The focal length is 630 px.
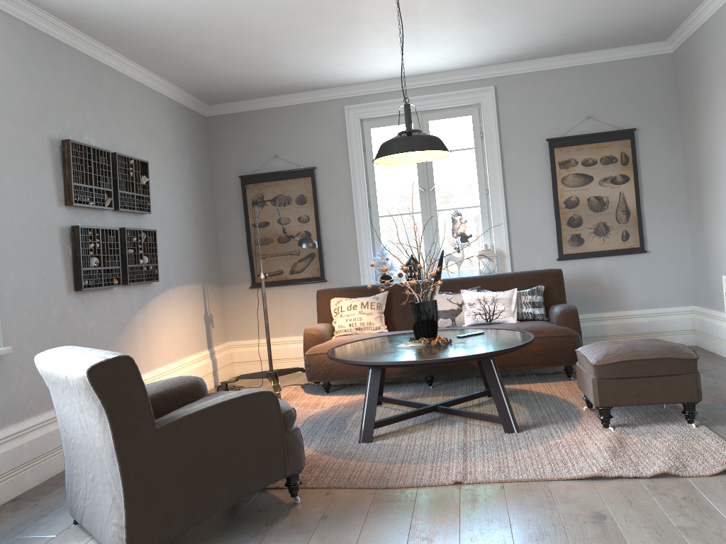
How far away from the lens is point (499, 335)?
403 cm

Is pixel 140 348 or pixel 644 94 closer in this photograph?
pixel 140 348

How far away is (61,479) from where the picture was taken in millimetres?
3485

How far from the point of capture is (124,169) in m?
4.61

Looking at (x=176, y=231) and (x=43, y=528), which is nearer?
(x=43, y=528)

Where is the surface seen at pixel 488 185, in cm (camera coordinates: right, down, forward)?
(119, -78, 594)

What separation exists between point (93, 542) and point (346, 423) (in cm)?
175

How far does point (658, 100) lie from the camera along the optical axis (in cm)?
570

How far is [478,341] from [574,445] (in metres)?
0.87

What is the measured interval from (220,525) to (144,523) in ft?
1.38

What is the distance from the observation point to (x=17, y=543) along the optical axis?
265 centimetres

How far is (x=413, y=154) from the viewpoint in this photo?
156 inches

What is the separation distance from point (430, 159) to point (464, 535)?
2.51 metres

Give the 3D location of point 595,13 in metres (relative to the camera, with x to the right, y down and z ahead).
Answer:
(1.75, -1.92, 4.75)

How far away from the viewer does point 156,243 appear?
495 centimetres

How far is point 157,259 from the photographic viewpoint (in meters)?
4.96

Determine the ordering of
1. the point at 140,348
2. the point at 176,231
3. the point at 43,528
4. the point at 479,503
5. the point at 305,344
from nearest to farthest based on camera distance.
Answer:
the point at 479,503, the point at 43,528, the point at 140,348, the point at 305,344, the point at 176,231

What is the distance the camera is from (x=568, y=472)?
9.25ft

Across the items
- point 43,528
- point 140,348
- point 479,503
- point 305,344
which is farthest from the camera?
point 305,344

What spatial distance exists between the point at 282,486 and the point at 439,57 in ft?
12.8

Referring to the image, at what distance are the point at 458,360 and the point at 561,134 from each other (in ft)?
10.8

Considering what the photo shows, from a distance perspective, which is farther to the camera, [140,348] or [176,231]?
[176,231]

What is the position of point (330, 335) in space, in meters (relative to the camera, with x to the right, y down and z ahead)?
(-0.28, 0.57, 5.30)
